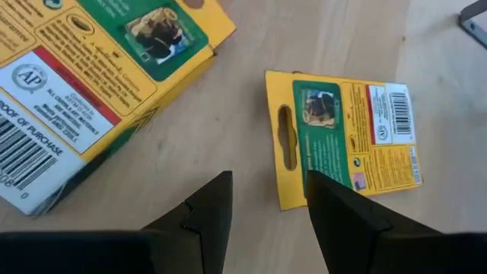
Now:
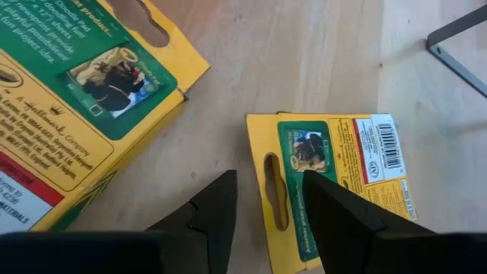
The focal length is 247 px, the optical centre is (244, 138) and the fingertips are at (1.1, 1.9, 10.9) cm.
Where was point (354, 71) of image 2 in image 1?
[375, 43]
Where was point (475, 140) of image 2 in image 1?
out of view
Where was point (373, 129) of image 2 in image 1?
[385, 96]
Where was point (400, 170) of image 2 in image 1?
[410, 137]
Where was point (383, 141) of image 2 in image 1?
[394, 109]
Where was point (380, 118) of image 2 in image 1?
[395, 87]
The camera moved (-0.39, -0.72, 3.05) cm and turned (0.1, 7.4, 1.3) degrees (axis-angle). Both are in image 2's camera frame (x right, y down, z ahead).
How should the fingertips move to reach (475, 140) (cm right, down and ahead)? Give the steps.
Same point in image 1: out of view, so can't triangulate
Depth ~ 24.1 cm
Right of the camera ~ 22.8 cm
Down from the camera ~ 0.2 cm
From the fingertips = (right, down, depth) - fingertips = (22.8, 0.2, 24.1) - (1.1, 1.9, 10.9) = (21.7, -1.7, 13.2) cm
Between the fingers? no
